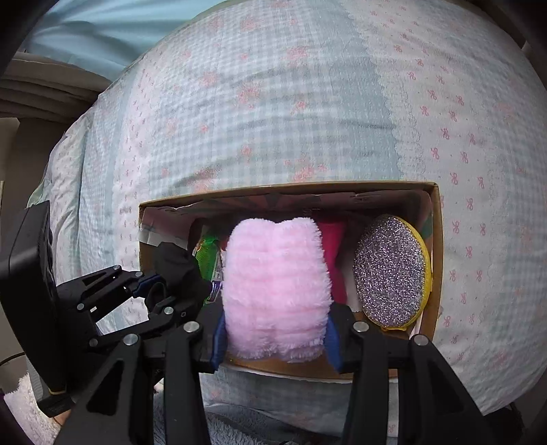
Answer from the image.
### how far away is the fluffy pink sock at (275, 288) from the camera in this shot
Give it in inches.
about 3.7 inches

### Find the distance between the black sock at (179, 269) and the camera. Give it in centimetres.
about 14.3 centimetres

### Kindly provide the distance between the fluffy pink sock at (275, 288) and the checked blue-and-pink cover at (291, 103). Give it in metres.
about 0.263 metres

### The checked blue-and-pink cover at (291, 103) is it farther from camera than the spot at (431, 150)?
yes

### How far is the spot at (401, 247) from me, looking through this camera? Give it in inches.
about 5.9 inches

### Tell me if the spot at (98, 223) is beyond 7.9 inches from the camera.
yes

